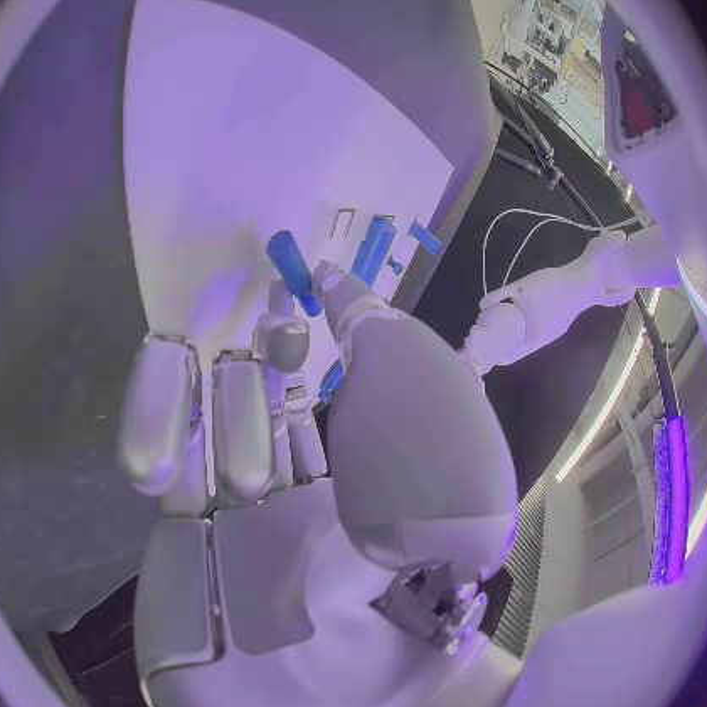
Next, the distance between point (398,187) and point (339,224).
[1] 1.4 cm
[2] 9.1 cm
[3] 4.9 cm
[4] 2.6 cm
2
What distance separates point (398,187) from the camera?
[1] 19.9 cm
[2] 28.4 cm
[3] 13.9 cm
1
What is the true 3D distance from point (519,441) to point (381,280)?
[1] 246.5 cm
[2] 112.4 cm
2
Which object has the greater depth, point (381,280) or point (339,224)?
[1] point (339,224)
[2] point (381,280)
2
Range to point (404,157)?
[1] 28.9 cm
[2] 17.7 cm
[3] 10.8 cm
2
